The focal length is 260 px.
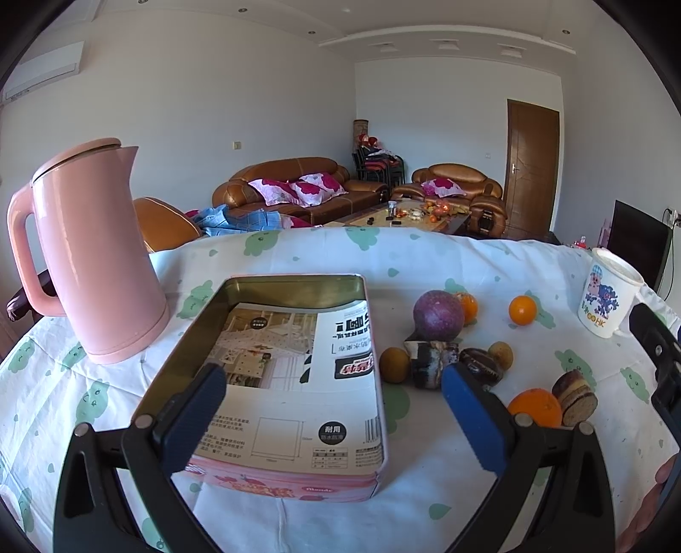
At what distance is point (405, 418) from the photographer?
17.0 cm

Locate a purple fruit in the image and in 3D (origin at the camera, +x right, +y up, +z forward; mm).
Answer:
(439,315), at (93, -21, 214)

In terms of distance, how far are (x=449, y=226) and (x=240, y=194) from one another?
6.088 ft

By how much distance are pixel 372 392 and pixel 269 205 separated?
2232mm

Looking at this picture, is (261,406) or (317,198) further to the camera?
(317,198)

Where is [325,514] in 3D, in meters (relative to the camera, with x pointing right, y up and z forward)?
(-0.004, -0.130, 0.110)

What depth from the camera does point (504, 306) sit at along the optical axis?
0.928ft

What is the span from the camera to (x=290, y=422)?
0.169m

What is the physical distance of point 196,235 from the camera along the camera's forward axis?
1052 mm

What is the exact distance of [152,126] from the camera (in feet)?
5.066

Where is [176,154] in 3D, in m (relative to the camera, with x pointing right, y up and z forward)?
(-1.462, 1.283, 1.870)

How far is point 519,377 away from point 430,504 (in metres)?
0.145

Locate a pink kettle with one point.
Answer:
(96, 255)

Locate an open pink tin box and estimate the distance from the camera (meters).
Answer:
(294, 485), 0.102 meters

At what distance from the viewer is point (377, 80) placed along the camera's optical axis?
11.028 feet

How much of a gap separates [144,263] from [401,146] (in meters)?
4.454

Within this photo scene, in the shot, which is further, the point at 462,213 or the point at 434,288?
the point at 462,213

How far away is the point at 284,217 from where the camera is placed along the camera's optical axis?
154.7cm

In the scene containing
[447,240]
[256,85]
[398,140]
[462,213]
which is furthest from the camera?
[398,140]

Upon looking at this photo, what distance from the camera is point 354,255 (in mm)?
320
